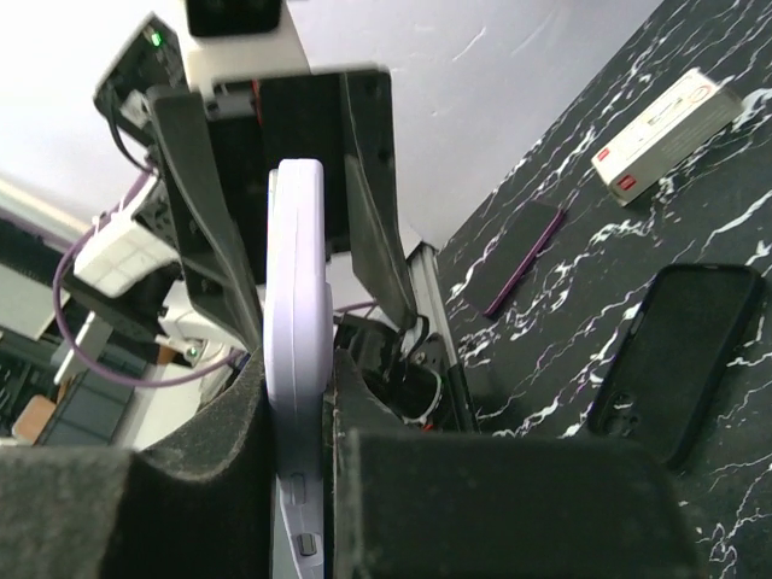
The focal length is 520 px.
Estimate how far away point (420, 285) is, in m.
0.807
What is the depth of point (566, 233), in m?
0.554
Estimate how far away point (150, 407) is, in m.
2.588
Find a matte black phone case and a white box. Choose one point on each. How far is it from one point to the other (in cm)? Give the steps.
Matte black phone case: pixel (653, 413), depth ≈ 36.6 cm
White box: pixel (695, 107), depth ≈ 43.1 cm
Offset across the image ≈ 25.1 cm
Depth offset = 43.1 - 36.6 = 6.5 cm
Straight-line distance = sqrt(offset across the image^2 + depth offset^2) = sqrt(25.1^2 + 6.5^2) = 25.9 cm
